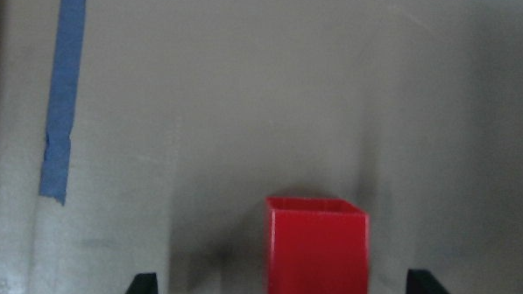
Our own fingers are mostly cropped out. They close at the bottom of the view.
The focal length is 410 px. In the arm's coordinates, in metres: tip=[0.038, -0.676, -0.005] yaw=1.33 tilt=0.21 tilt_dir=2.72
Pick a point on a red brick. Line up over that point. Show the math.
Red brick: at (319, 273)
Going straight down, the gripper lands at: (279, 280)
Error right in the image ≈ 0.010 m
Error up in the image ≈ 0.011 m
Image right, in the arm's axes = (cos(yaw), sin(yaw)) = (cos(1.33), sin(1.33)) = (0.238, 0.971)
Image up, in the arm's axes = (-sin(yaw), cos(yaw)) = (-0.971, 0.238)
Move = error right × image right + error up × image up = 0.010 × (0.238, 0.971) + 0.011 × (-0.971, 0.238) = (-0.008, 0.012) m
Target = tip + move = (0.038, -0.676) + (-0.008, 0.012) = (0.030, -0.664) m
Distance to move = √((-0.008)² + 0.012²) = 0.014 m
Lined up already (within 0.02 m)? 0.014 < 0.02, so yes
